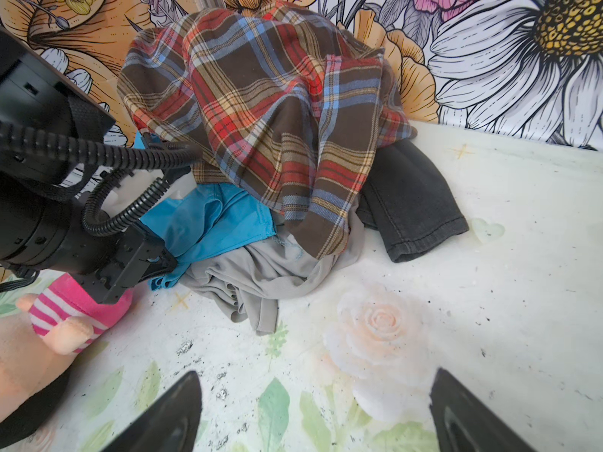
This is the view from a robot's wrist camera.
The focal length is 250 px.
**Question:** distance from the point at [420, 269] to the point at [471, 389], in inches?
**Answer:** 4.3

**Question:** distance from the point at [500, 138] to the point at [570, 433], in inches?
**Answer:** 13.1

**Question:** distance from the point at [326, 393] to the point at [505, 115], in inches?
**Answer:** 17.0

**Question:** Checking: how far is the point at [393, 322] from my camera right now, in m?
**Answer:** 0.241

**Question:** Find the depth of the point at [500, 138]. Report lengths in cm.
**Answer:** 35.4

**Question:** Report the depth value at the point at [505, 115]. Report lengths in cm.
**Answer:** 36.6

